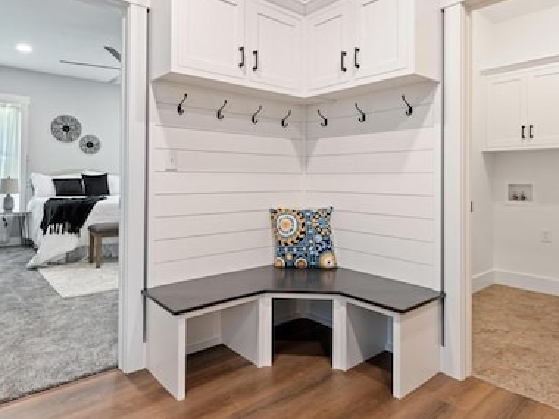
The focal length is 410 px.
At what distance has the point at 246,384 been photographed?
2.24 meters

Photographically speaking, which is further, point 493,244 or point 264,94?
point 493,244

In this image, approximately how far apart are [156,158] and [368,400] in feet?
5.54

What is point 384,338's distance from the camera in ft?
8.72

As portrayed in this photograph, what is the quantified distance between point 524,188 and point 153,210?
360 cm

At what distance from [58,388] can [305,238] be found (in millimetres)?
1616

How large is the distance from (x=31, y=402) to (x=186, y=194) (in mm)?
1254

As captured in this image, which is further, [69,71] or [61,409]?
[69,71]

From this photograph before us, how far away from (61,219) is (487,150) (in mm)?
4779

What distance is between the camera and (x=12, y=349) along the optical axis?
8.51ft

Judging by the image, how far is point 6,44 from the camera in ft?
16.4

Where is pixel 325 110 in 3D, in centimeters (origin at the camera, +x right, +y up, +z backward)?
(34, 73, -291)

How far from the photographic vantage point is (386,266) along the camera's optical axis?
2586 millimetres

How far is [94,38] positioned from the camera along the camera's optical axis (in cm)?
476

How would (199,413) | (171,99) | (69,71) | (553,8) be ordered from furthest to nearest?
(69,71) → (553,8) → (171,99) → (199,413)

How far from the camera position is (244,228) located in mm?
2751

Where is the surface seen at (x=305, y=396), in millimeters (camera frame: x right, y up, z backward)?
(129, -920, -2122)

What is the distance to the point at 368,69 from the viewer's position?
7.51 feet

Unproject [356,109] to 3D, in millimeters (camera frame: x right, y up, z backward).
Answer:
(521, 682, -2696)

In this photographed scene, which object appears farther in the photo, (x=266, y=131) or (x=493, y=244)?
(x=493, y=244)

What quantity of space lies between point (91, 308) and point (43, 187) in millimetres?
3693

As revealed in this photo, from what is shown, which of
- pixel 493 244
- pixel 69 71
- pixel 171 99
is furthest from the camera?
pixel 69 71

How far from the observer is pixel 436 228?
7.54 ft
